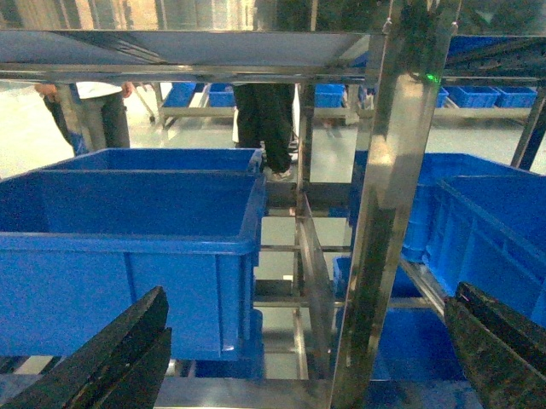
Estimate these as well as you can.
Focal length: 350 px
Along the tool axis, the blue box @ 61,247 sits beyond the tool tip by 21.7 centimetres.
Relative to my fingers, the blue box @ 61,247 is on my left.
